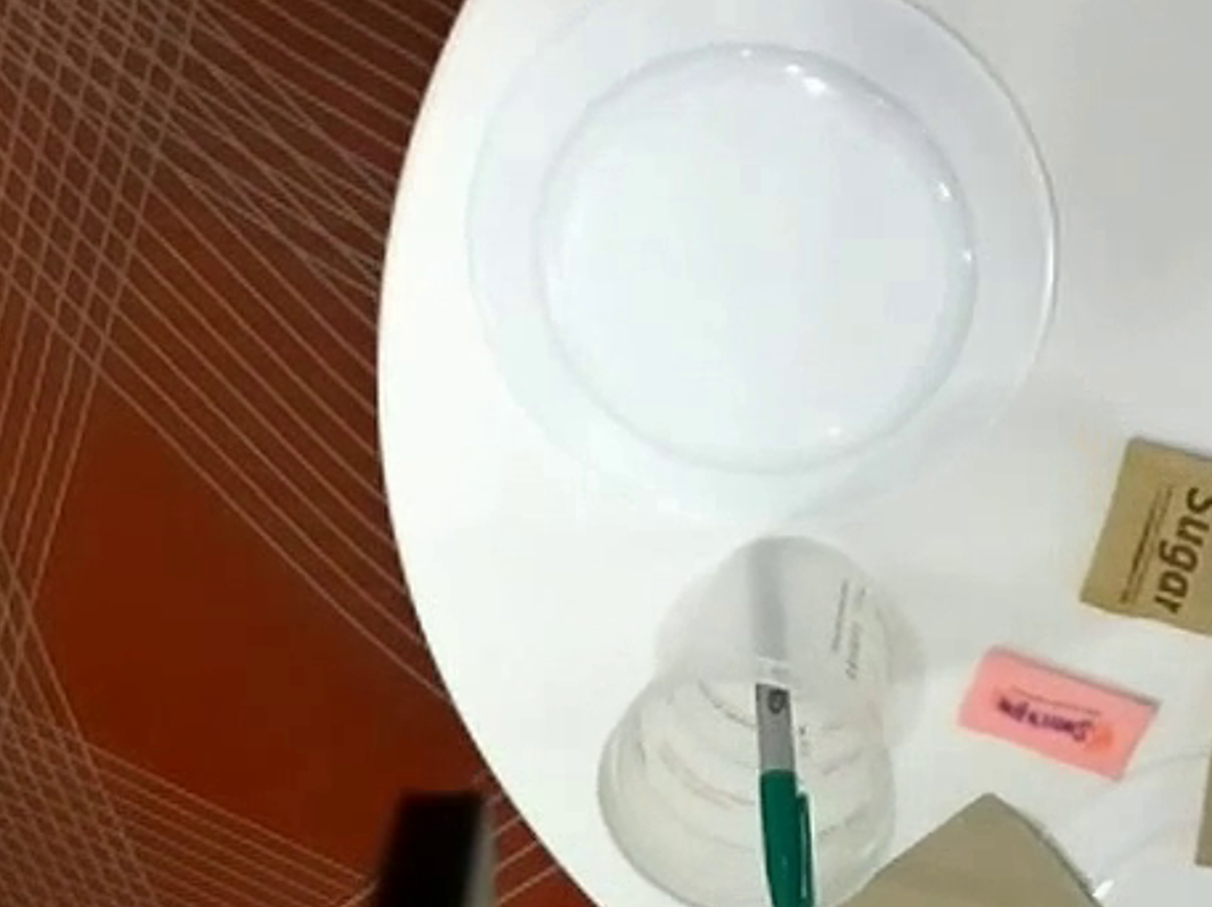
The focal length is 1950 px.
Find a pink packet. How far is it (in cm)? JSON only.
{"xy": [1046, 712], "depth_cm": 69.1}
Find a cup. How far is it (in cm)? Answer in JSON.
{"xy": [788, 624], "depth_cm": 67.3}
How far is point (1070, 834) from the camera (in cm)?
71.7
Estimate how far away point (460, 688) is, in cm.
74.4
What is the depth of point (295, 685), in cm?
113.2
